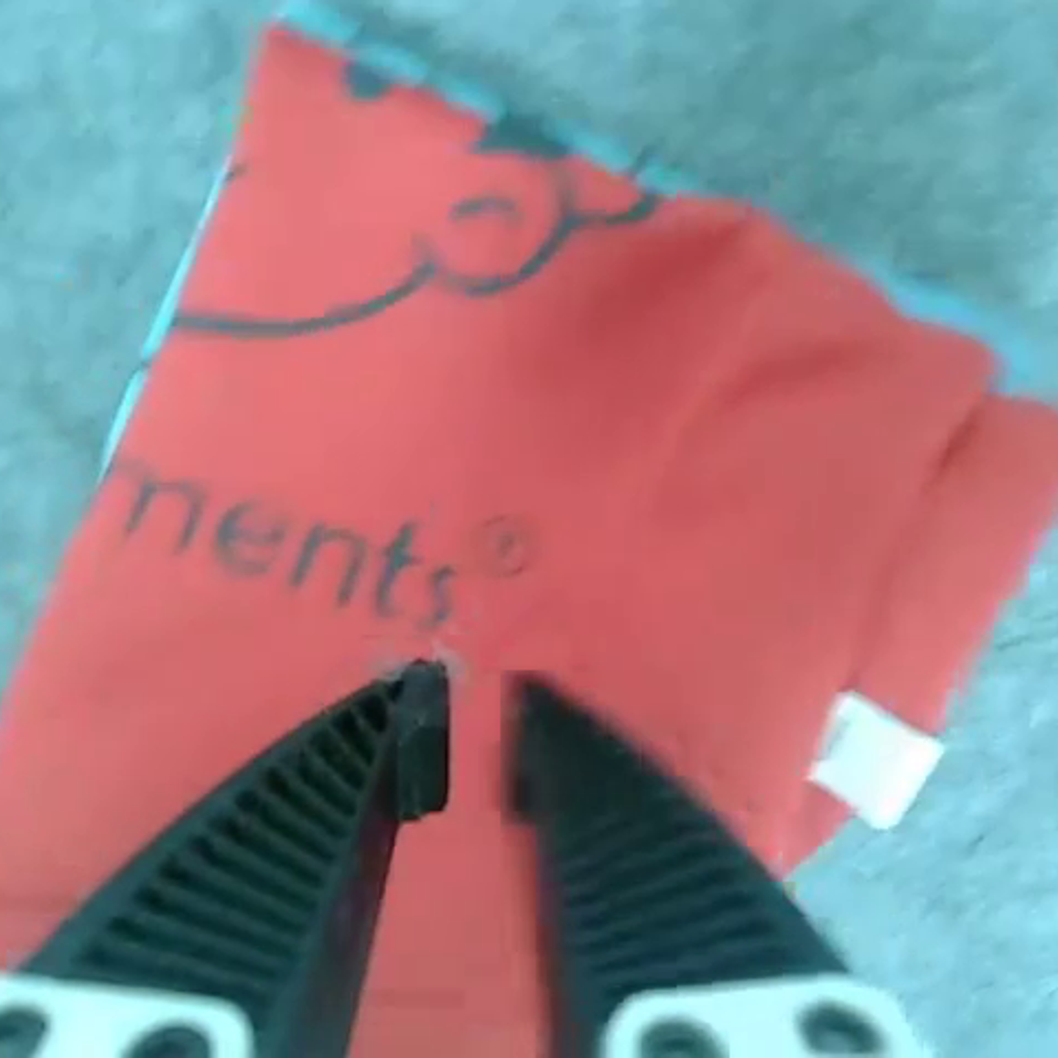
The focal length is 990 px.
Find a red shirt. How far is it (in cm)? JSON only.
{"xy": [635, 439], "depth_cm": 18.9}
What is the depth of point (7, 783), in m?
0.172
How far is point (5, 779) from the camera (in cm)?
17.2
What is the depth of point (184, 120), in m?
0.189
